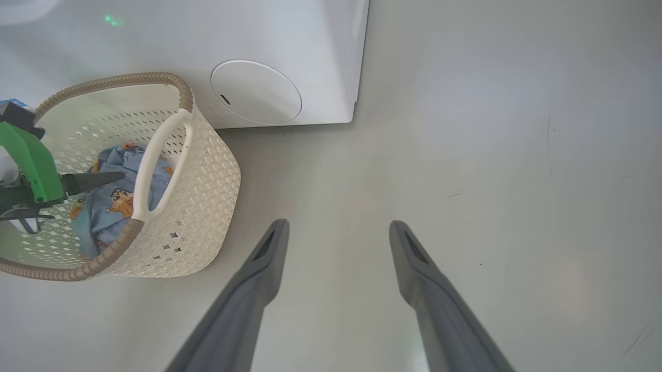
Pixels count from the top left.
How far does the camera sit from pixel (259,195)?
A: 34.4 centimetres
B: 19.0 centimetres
A
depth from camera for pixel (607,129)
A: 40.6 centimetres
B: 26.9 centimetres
B
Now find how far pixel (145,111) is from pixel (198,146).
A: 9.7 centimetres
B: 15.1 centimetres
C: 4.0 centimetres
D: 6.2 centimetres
B
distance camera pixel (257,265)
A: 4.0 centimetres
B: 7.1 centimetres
B
